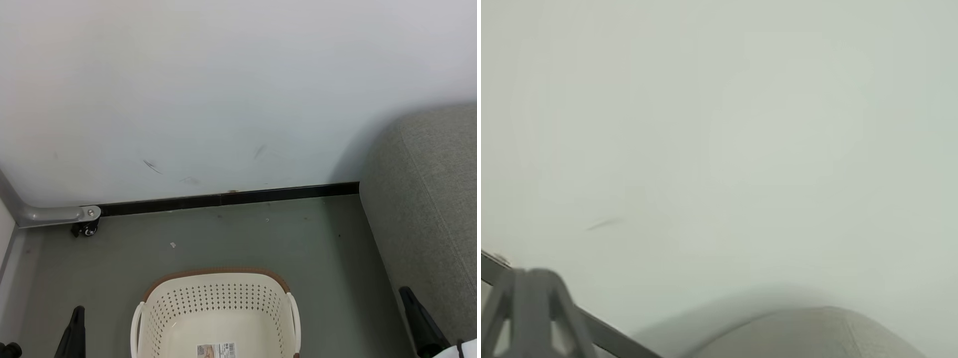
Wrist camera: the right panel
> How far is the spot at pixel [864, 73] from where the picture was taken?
About 61.8 cm
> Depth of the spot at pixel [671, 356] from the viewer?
About 85.4 cm
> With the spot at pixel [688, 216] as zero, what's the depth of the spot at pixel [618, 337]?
About 11.6 cm
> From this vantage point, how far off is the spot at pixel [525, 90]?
About 55.3 cm
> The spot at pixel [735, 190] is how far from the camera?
About 67.8 cm
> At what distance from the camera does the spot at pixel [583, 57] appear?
About 54.6 cm
